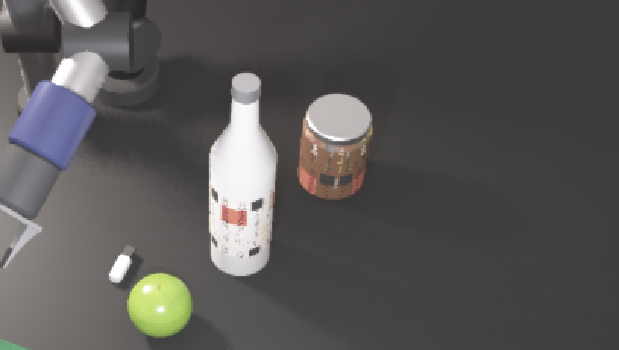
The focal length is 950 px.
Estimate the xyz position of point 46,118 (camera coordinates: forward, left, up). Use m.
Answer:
(0.964, 0.271, 0.058)

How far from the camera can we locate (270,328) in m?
1.154

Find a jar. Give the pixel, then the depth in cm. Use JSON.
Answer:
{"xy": [334, 146], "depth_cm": 121.2}

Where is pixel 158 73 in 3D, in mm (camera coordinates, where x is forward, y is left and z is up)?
(1382, 221, 148)

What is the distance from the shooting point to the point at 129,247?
47.17 inches

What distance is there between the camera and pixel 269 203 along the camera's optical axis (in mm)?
1118

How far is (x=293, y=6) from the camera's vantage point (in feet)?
5.076

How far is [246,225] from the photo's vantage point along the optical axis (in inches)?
44.10

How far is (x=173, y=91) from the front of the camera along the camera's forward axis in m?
1.403

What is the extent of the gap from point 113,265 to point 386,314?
348mm

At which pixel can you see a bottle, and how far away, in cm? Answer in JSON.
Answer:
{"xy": [241, 185], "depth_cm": 106.4}

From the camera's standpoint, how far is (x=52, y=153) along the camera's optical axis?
0.964 metres

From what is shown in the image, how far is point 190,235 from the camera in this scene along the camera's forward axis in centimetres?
123.4
